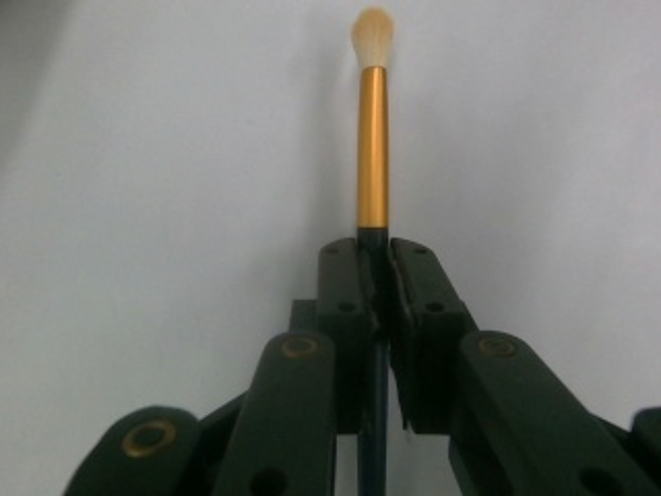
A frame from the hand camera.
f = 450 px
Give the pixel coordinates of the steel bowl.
not found

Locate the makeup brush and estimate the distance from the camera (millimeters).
<370, 133>, 86 millimetres

